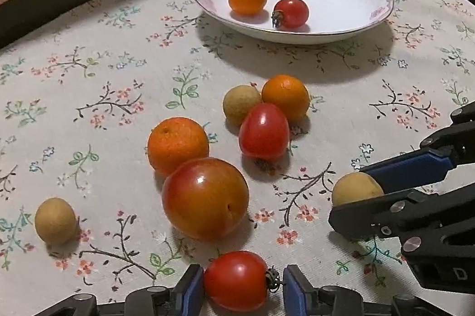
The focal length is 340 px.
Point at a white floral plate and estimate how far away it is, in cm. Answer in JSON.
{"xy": [360, 12], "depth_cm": 26.9}
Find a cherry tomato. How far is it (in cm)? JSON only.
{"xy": [290, 13], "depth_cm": 24.5}
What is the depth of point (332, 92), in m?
0.233
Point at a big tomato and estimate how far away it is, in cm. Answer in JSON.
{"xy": [205, 198], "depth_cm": 15.3}
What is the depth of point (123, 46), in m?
0.272
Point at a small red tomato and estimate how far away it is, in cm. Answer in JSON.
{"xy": [237, 281], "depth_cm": 14.2}
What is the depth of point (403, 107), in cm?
22.4
